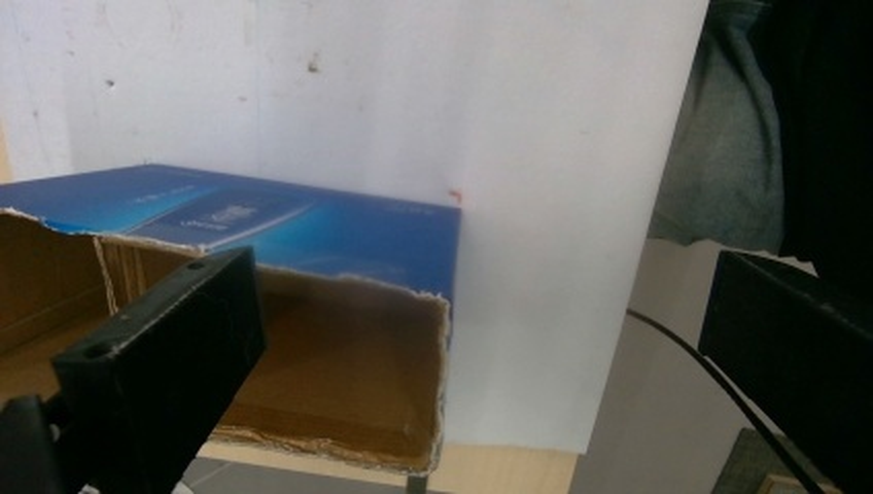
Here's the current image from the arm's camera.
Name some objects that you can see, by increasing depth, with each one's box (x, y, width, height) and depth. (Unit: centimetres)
- white board: [0, 0, 706, 453], 31.6 cm
- blue cardboard box: [0, 165, 459, 310], 36.6 cm
- gray cloth: [649, 0, 135, 253], 39.2 cm

